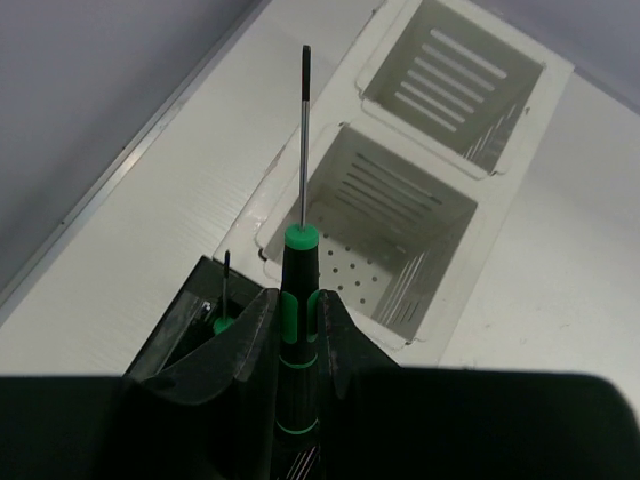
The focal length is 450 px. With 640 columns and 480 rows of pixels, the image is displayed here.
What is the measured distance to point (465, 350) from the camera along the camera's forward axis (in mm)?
327

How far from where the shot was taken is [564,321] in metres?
0.346

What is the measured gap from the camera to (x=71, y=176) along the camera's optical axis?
0.324 meters

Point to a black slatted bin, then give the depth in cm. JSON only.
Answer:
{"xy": [174, 341], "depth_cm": 17.4}

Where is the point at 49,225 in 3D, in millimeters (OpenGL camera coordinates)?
(-202, 11, -329)

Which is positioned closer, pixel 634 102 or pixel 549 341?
pixel 549 341

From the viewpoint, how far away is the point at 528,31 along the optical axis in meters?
0.418

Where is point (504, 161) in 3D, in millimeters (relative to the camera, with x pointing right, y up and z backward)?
(89, 38, -217)

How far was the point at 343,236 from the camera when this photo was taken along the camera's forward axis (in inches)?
12.36

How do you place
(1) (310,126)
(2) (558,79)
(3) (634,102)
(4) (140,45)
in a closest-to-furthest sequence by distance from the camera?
(1) (310,126), (2) (558,79), (4) (140,45), (3) (634,102)

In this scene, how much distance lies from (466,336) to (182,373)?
28.9cm

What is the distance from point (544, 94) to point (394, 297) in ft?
0.450

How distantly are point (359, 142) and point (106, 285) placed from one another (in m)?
0.198

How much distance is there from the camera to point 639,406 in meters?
0.338

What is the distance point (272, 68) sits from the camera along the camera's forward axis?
360 mm

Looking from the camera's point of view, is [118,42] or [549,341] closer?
[118,42]

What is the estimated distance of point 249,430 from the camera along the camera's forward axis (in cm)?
8.0

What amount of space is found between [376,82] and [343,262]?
0.411ft
